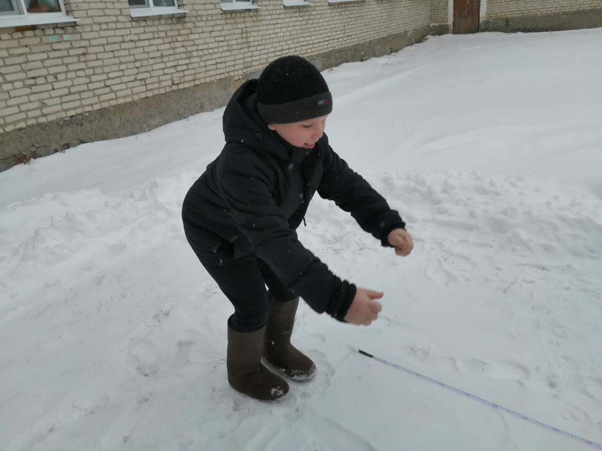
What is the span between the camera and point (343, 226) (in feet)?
12.0

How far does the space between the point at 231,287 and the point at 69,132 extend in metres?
5.53

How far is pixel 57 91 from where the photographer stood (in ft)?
19.1

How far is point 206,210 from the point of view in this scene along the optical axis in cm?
171

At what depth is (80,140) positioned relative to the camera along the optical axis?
620cm

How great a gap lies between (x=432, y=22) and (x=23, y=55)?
1661cm

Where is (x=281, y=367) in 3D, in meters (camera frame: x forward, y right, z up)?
(2.21, -0.11, -0.78)

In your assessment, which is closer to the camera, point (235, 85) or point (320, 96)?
point (320, 96)

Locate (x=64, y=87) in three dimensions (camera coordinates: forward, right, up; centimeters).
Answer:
(589, -344, 200)

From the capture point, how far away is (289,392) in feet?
6.92

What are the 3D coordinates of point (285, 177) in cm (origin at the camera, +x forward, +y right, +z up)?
(155, -6, 18)

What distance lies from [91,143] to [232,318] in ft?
17.9

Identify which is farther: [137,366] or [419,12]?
[419,12]

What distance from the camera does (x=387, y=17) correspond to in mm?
14148

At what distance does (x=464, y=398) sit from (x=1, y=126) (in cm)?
618

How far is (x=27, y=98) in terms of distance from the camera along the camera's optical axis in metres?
5.52

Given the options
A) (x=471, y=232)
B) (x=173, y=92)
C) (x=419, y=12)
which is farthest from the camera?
(x=419, y=12)

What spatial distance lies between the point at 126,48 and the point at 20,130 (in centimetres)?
214

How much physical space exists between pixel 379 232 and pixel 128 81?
6.29 metres

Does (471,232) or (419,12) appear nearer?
(471,232)

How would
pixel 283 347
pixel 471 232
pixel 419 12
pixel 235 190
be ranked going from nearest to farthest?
pixel 235 190 < pixel 283 347 < pixel 471 232 < pixel 419 12

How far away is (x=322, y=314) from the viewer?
2.67m

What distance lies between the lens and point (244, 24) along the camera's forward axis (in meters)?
8.58
